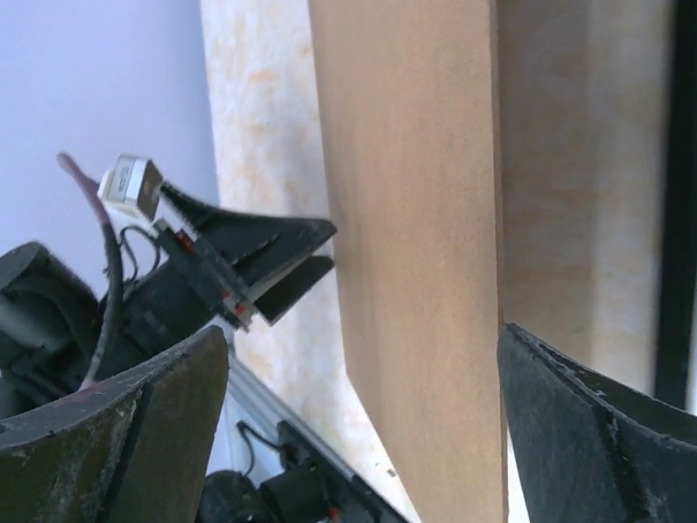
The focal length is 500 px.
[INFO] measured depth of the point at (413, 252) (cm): 22.7
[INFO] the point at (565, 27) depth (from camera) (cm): 23.2
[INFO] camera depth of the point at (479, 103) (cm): 14.8
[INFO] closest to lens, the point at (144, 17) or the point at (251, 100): point at (251, 100)
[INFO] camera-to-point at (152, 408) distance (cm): 9.7
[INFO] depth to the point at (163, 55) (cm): 64.5
